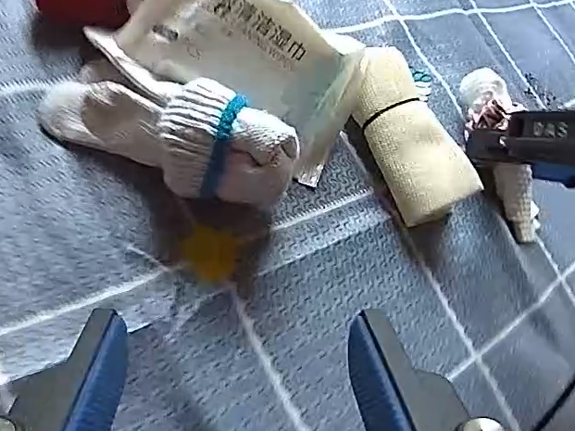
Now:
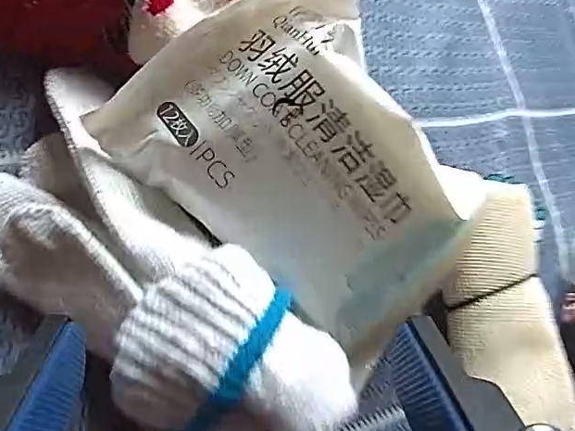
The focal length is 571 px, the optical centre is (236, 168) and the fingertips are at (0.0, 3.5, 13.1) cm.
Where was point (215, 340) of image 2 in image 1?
[209, 111]
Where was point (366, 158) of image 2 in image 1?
[270, 25]
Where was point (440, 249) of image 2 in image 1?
[338, 78]
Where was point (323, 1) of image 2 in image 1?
out of view
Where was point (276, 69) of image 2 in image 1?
out of view
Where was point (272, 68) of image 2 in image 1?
out of view
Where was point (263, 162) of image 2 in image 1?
[215, 39]
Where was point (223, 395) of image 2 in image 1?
[221, 135]
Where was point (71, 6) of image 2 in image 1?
out of view
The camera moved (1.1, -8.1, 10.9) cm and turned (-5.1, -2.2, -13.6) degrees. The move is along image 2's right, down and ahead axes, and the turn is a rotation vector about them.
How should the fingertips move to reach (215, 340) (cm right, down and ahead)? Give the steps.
Match in image 1: (209, 111)
Lens distortion: small
Without the rotation = (209, 111) rotated by (5.1, 2.2, 13.6) degrees = (251, 57)
Disparity in y = 57 - 340 = -283 px
Pixels from centre = 57 - 168 = -111 px
Depth = (focal length * move down - pixels from centre * move ahead) / disparity = (571 * (-8.1) - (-111) * 10.9) / (-283) = (-4625.1 - (-1209.9)) / (-283) = -3415.2 / (-283) = 12.1 cm
Right of the camera = (x - centre x) * depth / focal length = (215 - 236) * 12.1 / 571 = -0.4 cm
Down from the camera = (y - centre y) * depth / focal length = (340 - 168) * 12.1 / 571 = 3.6 cm
Offset = (right, down, depth) - fingertips = (-0.4, 3.6, 12.1) - (0.0, 3.5, 13.1) = (-0.4, 0.1, -1.0) cm
If I closed now, would that point be between the fingertips? yes
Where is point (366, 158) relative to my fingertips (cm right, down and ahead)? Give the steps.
Match in image 1: (270, 25)
Lens distortion: small
Without the rotation = (270, 25) rotated by (5.1, 2.2, 13.6) degrees = (333, -15)
Disparity in y = -15 - 158 = -173 px
Pixels from centre = -15 - 168 = -183 px
Depth = (focal length * move down - pixels from centre * move ahead) / disparity = (571 * (-8.1) - (-183) * 10.9) / (-173) = (-4625.1 - (-1994.7)) / (-173) = -2630.4 / (-173) = 15.2 cm
Right of the camera = (x - centre x) * depth / focal length = (366 - 236) * 15.2 / 571 = 3.5 cm
Down from the camera = (y - centre y) * depth / focal length = (158 - 168) * 15.2 / 571 = -0.3 cm
Offset = (right, down, depth) - fingertips = (3.5, -0.3, 15.2) - (0.0, 3.5, 13.1) = (3.5, -3.8, 2.1) cm
If I closed now, would that point be between the fingertips? no
